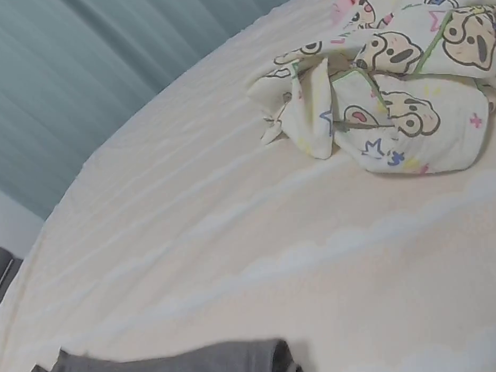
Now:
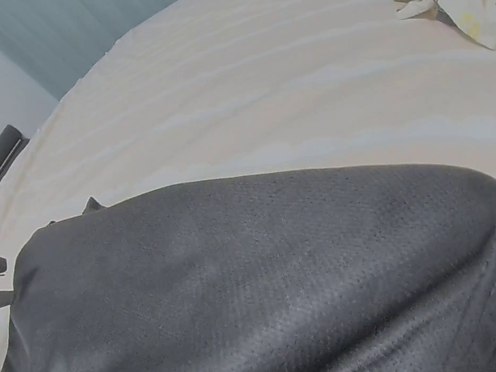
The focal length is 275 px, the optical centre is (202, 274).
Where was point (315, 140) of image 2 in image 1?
[192, 291]
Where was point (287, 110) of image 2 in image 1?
[180, 263]
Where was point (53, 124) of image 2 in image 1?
[37, 253]
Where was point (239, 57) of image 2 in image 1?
[158, 204]
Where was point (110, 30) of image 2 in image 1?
[77, 151]
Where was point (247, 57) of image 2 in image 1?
[163, 205]
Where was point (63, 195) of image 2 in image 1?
[48, 333]
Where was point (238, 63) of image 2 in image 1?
[157, 212]
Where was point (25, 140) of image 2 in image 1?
[16, 261]
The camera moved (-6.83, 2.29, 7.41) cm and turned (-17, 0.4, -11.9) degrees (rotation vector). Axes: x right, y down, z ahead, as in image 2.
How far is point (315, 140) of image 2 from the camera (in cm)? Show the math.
Match in image 1: (192, 291)
Lens distortion: too large to triangulate
Estimated depth: about 13.8 cm
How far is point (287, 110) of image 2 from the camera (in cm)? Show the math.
Match in image 1: (180, 263)
Lens distortion: too large to triangulate
Estimated depth: about 16.1 cm
